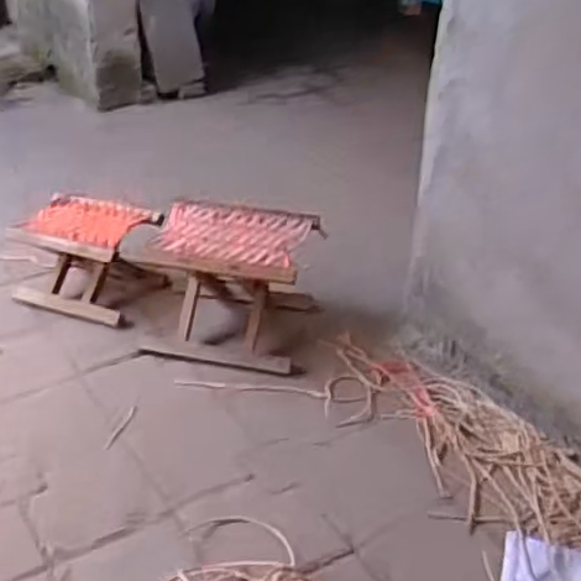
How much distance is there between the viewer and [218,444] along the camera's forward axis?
1384mm

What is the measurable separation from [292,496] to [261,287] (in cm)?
48.0

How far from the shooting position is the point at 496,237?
4.711 ft

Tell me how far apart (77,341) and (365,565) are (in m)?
0.783

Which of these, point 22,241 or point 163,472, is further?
point 22,241

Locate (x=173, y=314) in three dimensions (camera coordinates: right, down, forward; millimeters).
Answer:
(-257, 53, 1713)

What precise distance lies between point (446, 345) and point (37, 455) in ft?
2.711

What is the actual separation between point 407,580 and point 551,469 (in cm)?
38.6

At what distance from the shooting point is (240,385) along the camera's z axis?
1528mm

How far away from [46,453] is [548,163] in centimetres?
98.5

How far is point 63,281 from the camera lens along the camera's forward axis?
1784 mm

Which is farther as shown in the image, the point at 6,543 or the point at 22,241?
the point at 22,241

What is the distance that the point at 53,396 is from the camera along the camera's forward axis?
1504 millimetres

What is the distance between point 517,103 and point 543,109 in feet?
0.158

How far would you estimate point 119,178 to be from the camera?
99.23 inches

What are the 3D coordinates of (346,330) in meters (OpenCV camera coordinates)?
(0.126, 0.091, 1.792)

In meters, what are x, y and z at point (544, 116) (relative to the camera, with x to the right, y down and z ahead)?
(0.404, -0.277, 1.284)

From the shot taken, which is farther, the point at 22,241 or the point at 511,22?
the point at 22,241

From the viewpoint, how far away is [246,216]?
5.614 feet

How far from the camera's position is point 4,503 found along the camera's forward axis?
1255 mm

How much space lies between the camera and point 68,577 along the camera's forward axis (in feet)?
3.738

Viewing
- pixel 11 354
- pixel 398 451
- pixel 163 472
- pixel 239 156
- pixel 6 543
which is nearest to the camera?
pixel 6 543

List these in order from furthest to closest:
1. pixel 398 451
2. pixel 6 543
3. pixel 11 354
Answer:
pixel 11 354, pixel 398 451, pixel 6 543
